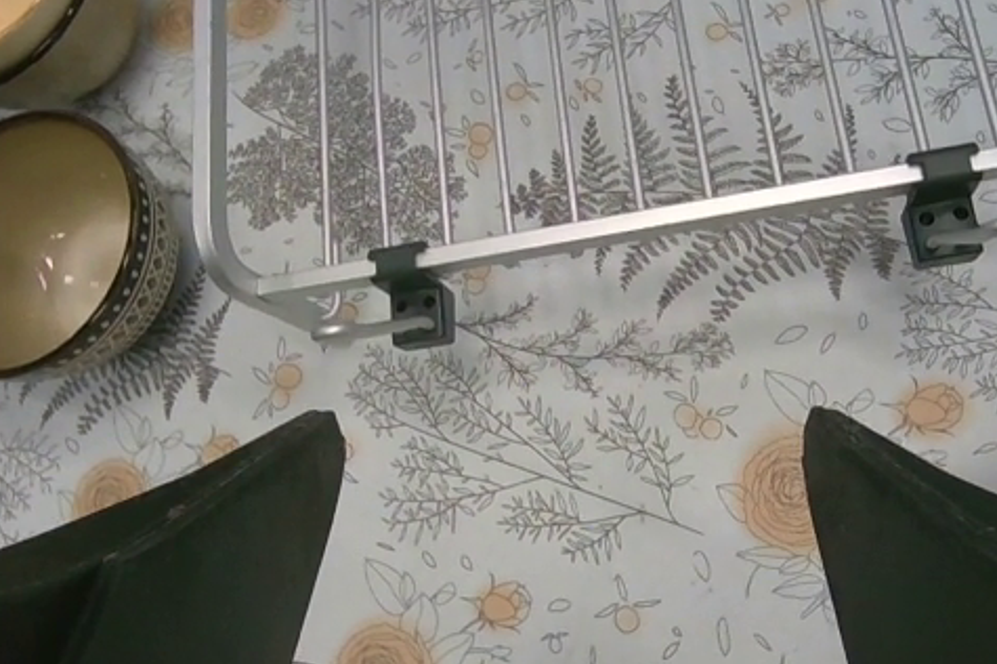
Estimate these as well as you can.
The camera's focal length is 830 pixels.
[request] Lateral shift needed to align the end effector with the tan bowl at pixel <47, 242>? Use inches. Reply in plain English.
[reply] 9.6 in left to line up with the tan bowl at pixel <47, 242>.
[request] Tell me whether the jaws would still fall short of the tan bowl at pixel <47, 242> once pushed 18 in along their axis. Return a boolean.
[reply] false
